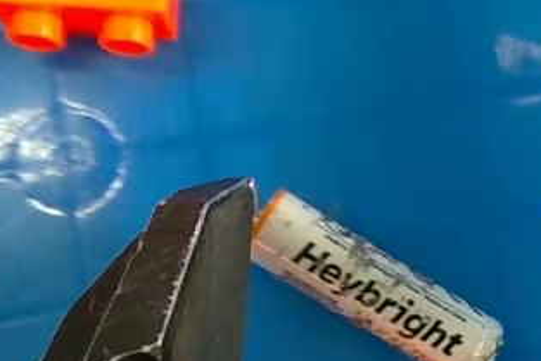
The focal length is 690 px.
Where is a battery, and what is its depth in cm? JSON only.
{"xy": [375, 310], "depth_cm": 12.0}
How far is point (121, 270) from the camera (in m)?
0.07
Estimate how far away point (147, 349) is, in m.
0.06
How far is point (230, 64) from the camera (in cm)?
12.8
